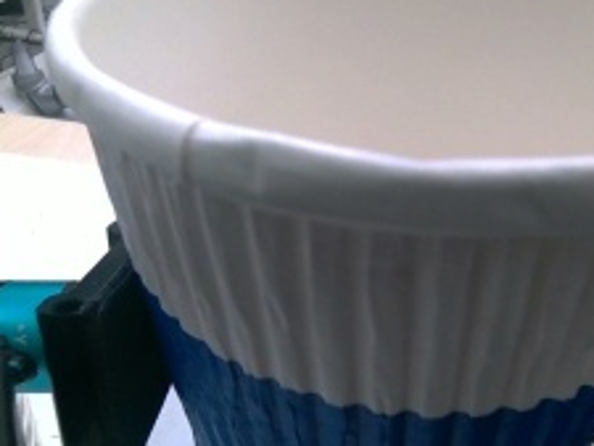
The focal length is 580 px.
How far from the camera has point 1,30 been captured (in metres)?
2.505

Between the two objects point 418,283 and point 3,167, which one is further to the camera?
point 3,167

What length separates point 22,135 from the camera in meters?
0.611

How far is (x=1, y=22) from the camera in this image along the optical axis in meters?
2.579

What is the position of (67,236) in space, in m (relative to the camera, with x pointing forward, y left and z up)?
(0.453, 0.177, -0.010)

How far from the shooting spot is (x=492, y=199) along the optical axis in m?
0.041

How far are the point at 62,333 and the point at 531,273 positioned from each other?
5.7cm

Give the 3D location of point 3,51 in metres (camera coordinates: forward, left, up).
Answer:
(2.420, 1.198, 0.703)

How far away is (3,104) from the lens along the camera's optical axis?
1993 mm

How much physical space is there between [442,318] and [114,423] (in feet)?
0.164

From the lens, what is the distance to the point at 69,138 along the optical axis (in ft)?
1.999

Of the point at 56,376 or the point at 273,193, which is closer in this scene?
the point at 273,193

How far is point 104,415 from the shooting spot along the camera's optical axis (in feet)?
0.252

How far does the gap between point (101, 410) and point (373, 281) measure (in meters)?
0.047

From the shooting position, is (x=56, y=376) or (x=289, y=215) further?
(x=56, y=376)

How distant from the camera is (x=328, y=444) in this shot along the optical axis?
0.210 feet

